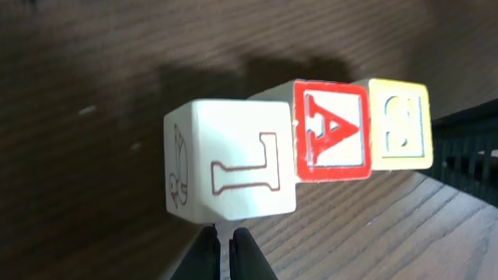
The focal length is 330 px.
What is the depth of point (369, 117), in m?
0.105
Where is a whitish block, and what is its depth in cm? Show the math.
Location: (400, 107)
Opposite edges: (391, 81), (398, 169)
Size in pixels = √((398 − 391)² + (169 − 81)²) = 88 px
Actual size ≈ 3.0 cm
Distance = focal length × actual size ÷ size in pixels = 330 × 3.0 ÷ 88 = 11.2 cm
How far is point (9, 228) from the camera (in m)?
0.087
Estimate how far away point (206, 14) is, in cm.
11.9
